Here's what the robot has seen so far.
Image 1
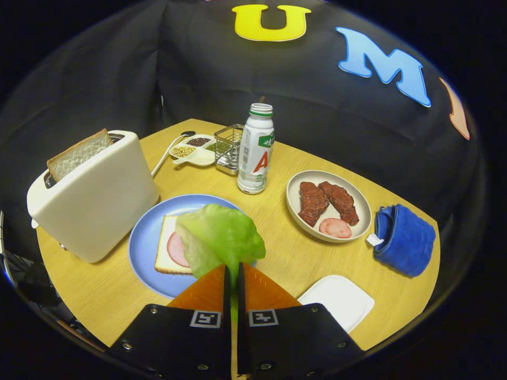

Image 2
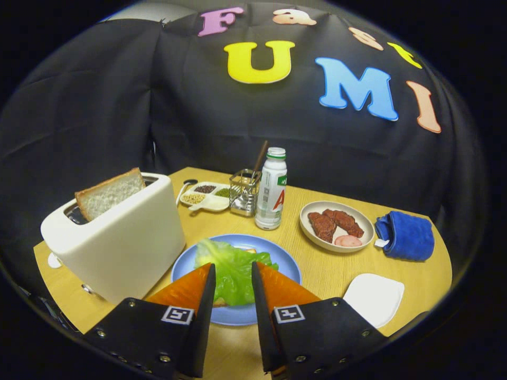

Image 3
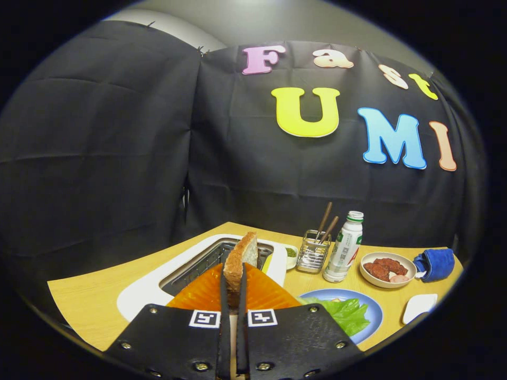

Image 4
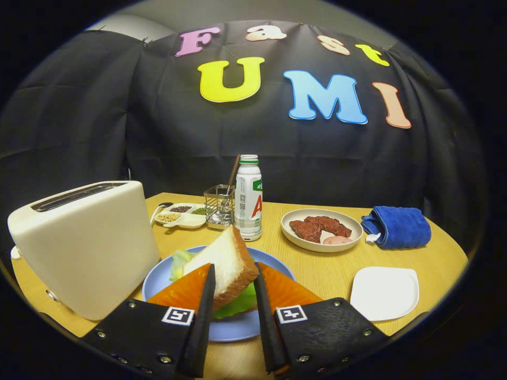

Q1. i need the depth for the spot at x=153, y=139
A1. 713 mm

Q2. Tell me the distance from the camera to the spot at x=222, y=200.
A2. 429 mm

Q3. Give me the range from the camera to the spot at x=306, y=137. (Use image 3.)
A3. 690 mm

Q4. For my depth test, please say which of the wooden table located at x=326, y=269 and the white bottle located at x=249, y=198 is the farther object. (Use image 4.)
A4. the white bottle

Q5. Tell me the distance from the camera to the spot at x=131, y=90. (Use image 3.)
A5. 460 mm

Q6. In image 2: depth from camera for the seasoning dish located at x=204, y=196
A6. 552 mm

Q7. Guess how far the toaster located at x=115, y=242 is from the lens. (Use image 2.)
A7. 138 mm

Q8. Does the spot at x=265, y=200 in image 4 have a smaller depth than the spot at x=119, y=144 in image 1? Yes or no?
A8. no

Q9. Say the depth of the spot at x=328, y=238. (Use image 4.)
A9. 361 mm

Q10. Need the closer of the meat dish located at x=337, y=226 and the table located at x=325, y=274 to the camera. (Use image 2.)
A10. the table

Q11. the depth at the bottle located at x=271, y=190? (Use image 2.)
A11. 371 mm

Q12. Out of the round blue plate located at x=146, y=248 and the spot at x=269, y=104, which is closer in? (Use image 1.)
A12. the round blue plate located at x=146, y=248

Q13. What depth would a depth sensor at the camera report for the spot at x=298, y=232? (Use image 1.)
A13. 321 mm

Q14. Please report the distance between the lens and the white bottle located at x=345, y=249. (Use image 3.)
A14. 335 mm

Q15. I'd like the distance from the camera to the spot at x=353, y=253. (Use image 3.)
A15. 328 mm

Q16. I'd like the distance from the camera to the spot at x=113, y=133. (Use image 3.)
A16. 456 mm

